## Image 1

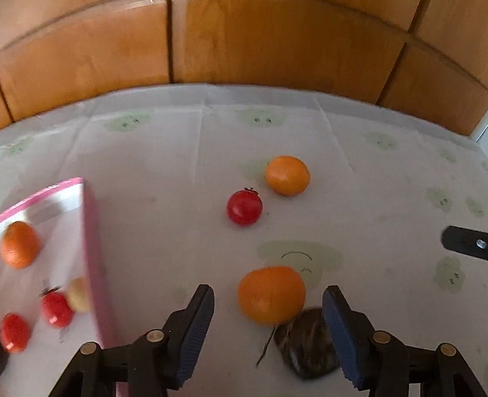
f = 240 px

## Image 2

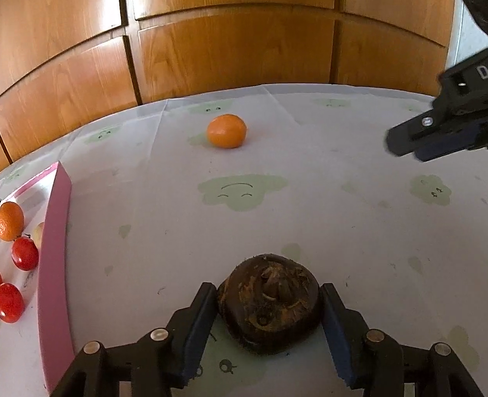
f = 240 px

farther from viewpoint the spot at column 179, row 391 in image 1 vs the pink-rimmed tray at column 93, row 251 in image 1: The pink-rimmed tray at column 93, row 251 in image 1
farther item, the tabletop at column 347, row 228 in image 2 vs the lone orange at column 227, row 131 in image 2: The lone orange
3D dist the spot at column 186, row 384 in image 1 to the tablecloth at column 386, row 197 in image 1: 25.8 cm
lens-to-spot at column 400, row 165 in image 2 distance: 20.7 cm
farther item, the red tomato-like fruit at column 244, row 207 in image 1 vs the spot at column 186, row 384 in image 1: The red tomato-like fruit at column 244, row 207 in image 1
